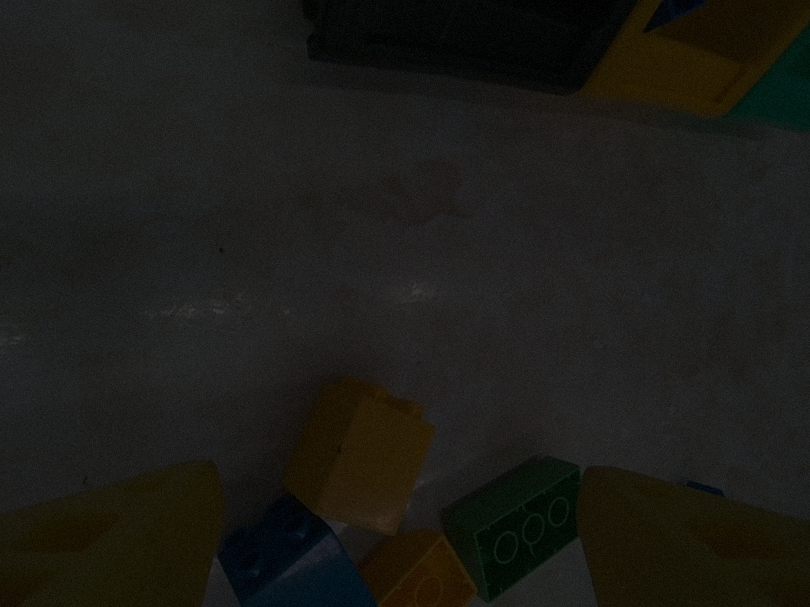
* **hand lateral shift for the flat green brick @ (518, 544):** 2.0 in to the right.
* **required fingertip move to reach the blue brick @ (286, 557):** 1.3 in to the left; 2.3 in down; 1.2 in forward.
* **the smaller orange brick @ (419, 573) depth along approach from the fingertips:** 2.0 in.
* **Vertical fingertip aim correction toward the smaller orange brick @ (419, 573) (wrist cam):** Down.
